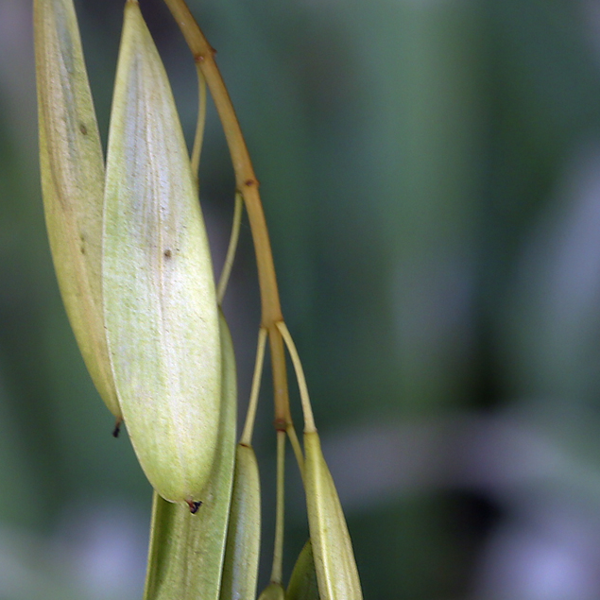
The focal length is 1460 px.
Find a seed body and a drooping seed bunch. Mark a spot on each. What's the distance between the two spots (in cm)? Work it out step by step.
Seed body: pixel (159, 280), depth ≈ 9.9 cm
Drooping seed bunch: pixel (210, 501), depth ≈ 10.5 cm
Offset across the image ≈ 1.6 cm
Depth offset = 10.5 - 9.9 = 0.6 cm
Distance = √(offset across the image² + depth offset²) = √(1.6² + 0.6²) = 1.7 cm
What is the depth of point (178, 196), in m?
0.102
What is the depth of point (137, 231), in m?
0.100
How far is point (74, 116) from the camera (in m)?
0.106
